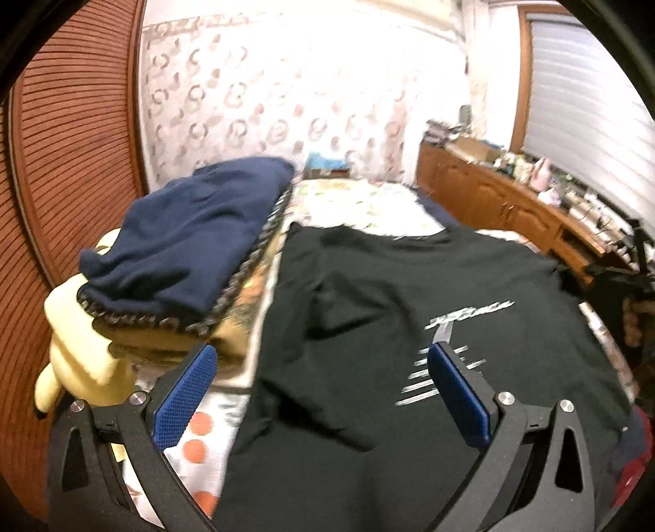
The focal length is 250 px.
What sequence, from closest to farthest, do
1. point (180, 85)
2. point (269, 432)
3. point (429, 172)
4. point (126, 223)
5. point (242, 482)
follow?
point (242, 482) → point (269, 432) → point (126, 223) → point (180, 85) → point (429, 172)

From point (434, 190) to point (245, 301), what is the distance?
224.3 centimetres

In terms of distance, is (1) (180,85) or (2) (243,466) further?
(1) (180,85)

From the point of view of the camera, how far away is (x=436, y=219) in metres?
1.149

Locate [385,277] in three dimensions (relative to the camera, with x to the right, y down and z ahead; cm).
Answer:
(7.5, 0.2, 29.4)

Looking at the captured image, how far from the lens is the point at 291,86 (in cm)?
160.4

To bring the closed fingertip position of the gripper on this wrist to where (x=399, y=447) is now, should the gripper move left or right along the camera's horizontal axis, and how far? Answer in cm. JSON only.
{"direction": "right", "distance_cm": 5.6}

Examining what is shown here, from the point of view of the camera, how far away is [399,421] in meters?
0.165

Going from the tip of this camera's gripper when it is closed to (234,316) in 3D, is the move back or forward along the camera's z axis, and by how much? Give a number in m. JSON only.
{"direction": "forward", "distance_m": 0.050}

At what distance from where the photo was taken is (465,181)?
1608mm

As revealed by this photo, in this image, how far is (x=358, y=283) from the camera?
0.910ft

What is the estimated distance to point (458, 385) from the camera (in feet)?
0.247

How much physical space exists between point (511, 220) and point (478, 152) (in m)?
0.632

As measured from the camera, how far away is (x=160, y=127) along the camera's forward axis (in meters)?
1.532

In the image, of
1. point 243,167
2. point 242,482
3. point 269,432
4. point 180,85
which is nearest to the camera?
point 242,482

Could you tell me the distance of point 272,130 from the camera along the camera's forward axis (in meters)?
1.813

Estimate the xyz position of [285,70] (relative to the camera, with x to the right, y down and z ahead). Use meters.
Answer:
(-0.284, -1.616, 1.507)

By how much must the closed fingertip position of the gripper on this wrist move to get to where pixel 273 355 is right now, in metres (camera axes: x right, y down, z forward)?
(-0.038, 0.029, 0.063)

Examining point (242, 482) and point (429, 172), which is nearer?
point (242, 482)

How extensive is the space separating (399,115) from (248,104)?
1289mm

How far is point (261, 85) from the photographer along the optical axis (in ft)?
5.081

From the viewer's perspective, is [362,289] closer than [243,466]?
No

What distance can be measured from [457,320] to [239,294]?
0.221 metres

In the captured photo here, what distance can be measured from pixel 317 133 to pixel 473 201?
1.352 meters

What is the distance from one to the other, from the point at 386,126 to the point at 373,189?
987 mm

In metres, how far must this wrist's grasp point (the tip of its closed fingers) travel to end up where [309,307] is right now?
0.091

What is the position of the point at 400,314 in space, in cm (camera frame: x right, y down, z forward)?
(8.0, 3.9, 24.9)
